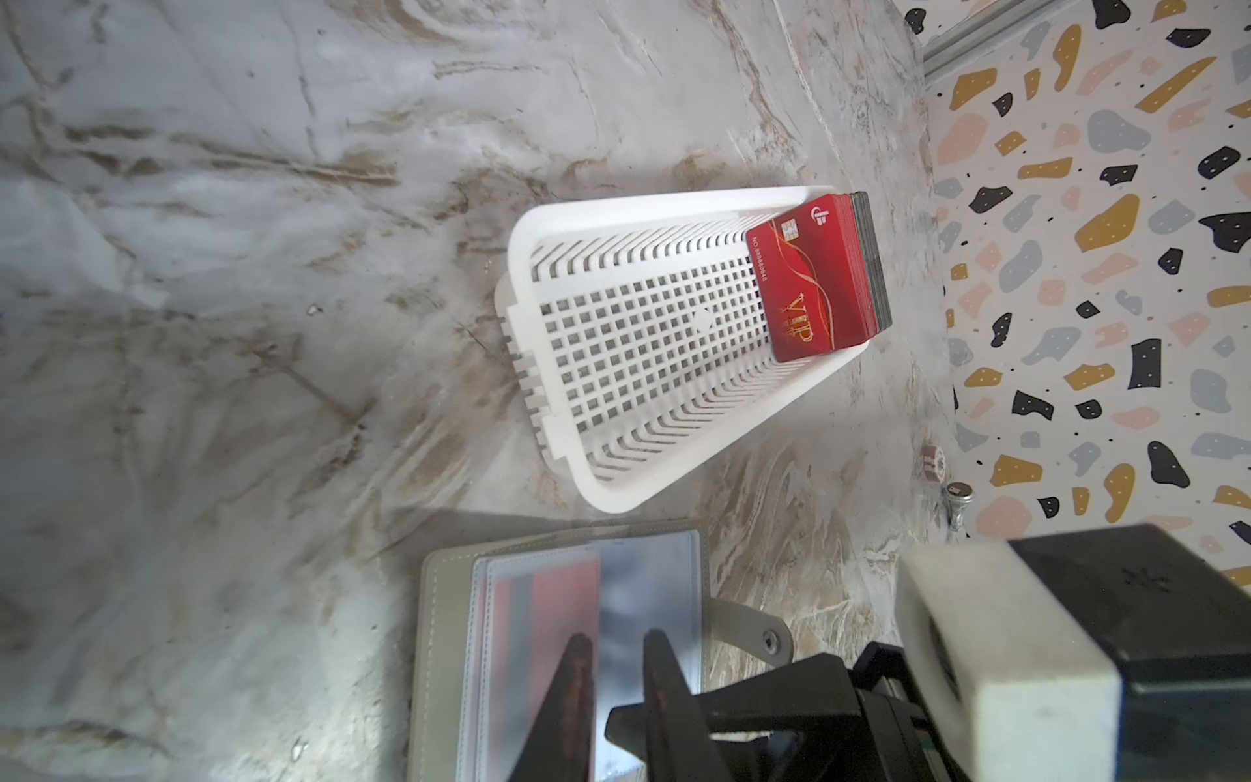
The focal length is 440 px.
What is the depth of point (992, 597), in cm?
8.5
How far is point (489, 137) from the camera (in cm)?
18.2
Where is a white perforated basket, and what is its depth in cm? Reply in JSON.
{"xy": [627, 297], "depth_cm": 22.1}
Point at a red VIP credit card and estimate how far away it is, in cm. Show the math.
Location: (814, 248)
Edge pixels: (760, 289), (880, 261)
Span in pixels = √((880 - 760)² + (289 - 261)²) = 123 px
True span ≈ 7.8 cm
Distance from the camera = focal length · true span / span in pixels = 440 · 7.8 / 123 = 27.9 cm
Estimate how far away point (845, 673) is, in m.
0.142
